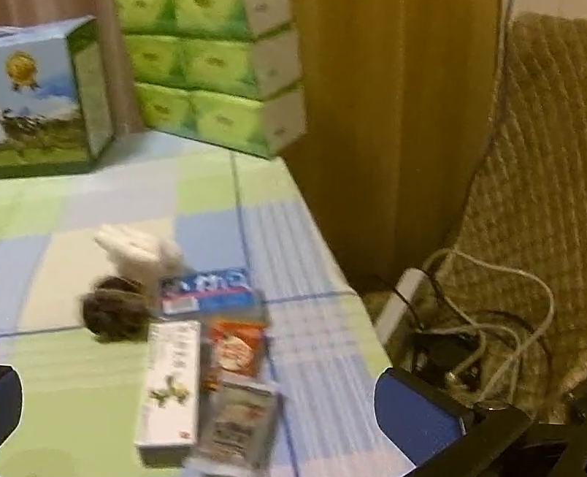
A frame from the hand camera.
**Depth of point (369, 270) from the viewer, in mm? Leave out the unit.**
1104

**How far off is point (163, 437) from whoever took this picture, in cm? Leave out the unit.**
33.2

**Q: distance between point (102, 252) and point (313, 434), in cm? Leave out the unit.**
32.0

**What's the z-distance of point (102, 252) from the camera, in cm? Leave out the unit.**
56.3

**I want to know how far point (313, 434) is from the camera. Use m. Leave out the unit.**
0.368

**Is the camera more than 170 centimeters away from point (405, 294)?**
No

